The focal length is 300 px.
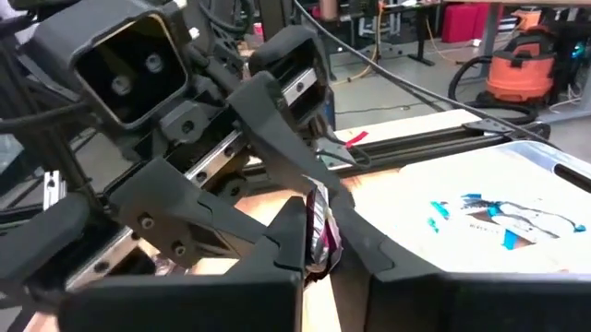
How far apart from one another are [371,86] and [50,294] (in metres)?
3.627

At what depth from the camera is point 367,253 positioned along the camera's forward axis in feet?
0.221

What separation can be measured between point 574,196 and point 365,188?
10.63 inches

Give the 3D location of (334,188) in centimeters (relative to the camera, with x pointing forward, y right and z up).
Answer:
(11.4, 1.5, -0.9)

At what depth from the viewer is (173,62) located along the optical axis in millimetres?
143

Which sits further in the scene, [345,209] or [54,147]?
[54,147]

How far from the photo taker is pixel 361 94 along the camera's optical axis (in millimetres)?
3266

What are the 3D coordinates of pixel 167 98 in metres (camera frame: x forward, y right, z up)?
(0.146, -0.061, 0.032)

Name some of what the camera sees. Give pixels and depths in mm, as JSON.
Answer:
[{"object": "dark brown candy bar", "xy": [320, 226], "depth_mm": 87}]

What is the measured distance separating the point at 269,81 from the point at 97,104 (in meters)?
0.077

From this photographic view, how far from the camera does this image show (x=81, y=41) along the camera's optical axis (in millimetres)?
117

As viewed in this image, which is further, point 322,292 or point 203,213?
point 322,292

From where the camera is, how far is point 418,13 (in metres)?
3.846

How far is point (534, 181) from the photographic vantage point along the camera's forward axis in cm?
42.7

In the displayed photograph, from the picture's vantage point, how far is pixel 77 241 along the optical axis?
136 millimetres

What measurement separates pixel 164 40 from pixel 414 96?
3.194 m

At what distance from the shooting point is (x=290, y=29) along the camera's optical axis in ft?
0.572

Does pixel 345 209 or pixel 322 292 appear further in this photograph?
pixel 322 292
